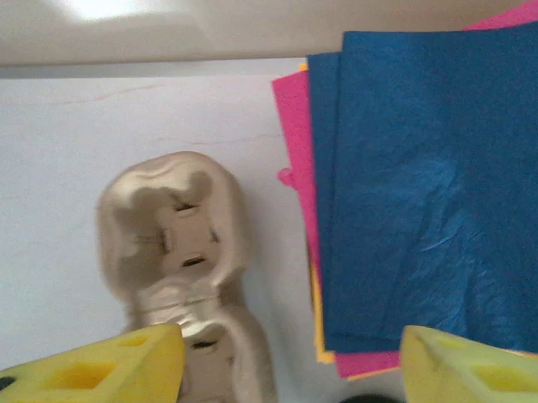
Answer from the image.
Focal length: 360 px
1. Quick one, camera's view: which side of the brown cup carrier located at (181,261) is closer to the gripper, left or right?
right
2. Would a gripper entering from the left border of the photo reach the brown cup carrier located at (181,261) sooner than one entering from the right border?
yes
